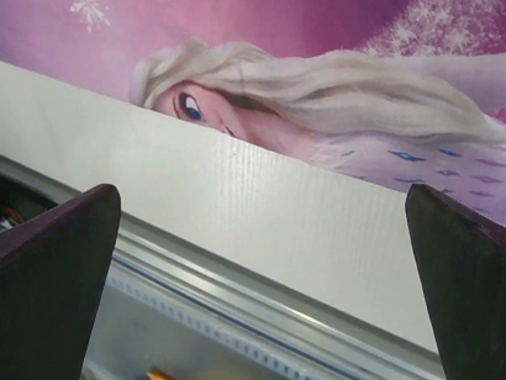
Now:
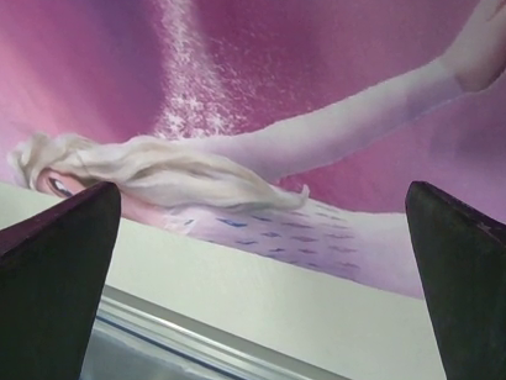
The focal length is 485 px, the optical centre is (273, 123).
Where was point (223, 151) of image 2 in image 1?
[446, 73]
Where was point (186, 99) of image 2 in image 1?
[435, 10]
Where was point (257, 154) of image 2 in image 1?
[487, 79]
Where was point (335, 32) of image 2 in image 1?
out of view
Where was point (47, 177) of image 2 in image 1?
[179, 91]
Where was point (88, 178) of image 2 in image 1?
[240, 95]
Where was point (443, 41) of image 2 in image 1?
out of view
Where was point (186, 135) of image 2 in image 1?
[408, 52]
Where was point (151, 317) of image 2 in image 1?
[204, 268]
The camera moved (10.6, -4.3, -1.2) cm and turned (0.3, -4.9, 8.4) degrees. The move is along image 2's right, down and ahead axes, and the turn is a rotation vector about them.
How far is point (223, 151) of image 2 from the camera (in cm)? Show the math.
Match in image 1: (446, 73)
Lens distortion: small
Without the rotation = (446, 73) rotated by (-0.3, 4.9, -8.4) degrees = (485, 45)
Shift in x = 485 - 223 = 262 px
Pixels from centre = 485 - 273 = 212 px
Depth = (focal length * move right - pixels from centre * move ahead) / shift = (485 * 10.6 - 212 * (-1.2)) / 262 = (5141 - (-254.4)) / 262 = 5395.4 / 262 = 20.6 cm
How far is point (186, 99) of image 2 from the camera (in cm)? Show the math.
Match in image 1: (435, 10)
Lens distortion: small
Without the rotation = (435, 10) rotated by (-0.3, 4.9, -8.4) degrees = (463, -17)
Shift in x = 463 - 186 = 277 px
Pixels from centre = 463 - 273 = 190 px
Depth = (focal length * move right - pixels from centre * move ahead) / shift = (485 * 10.6 - 190 * (-1.2)) / 277 = (5141 - (-228)) / 277 = 5369 / 277 = 19.4 cm
